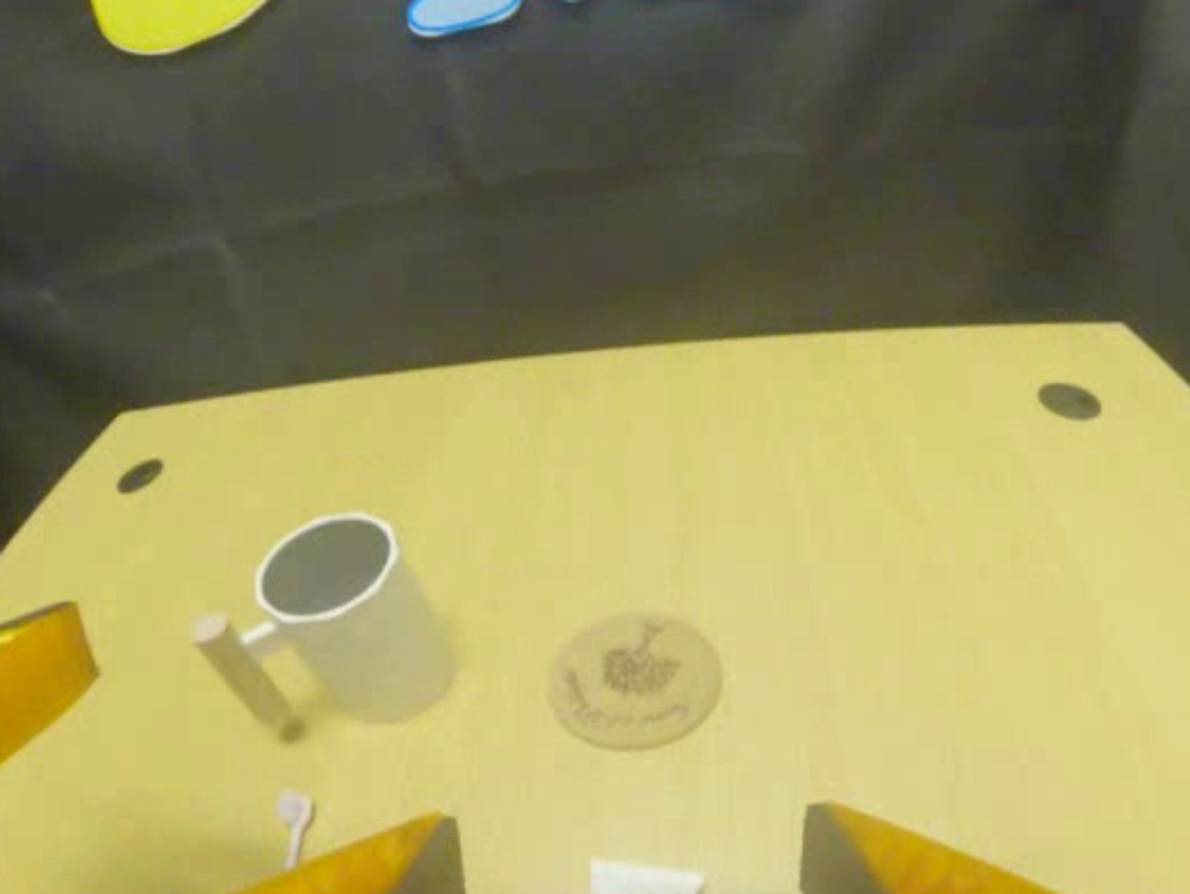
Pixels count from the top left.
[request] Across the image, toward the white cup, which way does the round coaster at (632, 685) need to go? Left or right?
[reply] Left
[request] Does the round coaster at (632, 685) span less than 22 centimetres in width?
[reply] Yes
